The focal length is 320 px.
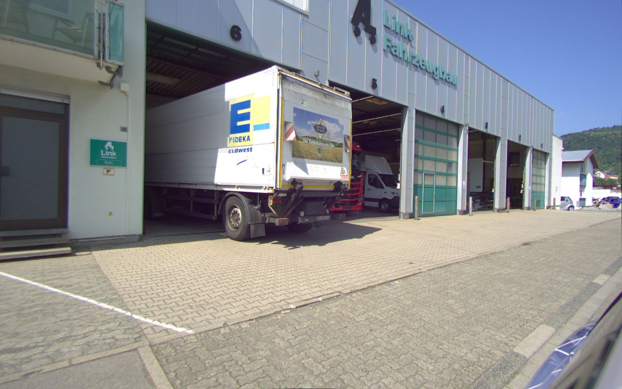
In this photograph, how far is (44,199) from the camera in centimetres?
607

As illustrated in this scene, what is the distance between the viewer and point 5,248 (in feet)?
18.4

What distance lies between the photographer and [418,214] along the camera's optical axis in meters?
13.7

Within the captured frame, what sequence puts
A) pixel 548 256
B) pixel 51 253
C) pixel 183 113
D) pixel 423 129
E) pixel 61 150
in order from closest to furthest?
pixel 51 253
pixel 61 150
pixel 548 256
pixel 183 113
pixel 423 129

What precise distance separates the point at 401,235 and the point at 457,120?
1011 centimetres

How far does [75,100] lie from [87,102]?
19 centimetres

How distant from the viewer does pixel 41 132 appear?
6.04m

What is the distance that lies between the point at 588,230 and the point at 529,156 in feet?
43.3

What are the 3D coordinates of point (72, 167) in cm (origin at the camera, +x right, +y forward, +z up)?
(-452, 619, 43)

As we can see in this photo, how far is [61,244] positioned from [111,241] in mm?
897

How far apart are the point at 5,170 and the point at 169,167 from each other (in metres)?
4.18

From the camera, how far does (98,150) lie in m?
6.44

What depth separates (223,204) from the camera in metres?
7.97

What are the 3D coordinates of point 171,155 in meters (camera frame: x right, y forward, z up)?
(-4.00, 9.53, 1.00)

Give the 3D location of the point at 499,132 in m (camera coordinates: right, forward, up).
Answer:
(12.10, 20.25, 3.53)

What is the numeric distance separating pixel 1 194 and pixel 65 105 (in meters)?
1.88

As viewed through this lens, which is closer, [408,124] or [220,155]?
[220,155]

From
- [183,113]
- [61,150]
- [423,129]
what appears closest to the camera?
[61,150]

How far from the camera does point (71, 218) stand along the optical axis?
6.21 m

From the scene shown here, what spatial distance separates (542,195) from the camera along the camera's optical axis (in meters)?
27.1

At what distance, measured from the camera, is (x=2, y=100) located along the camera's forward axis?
18.5ft

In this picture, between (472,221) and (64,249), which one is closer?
(64,249)

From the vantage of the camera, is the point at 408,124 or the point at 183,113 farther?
the point at 408,124
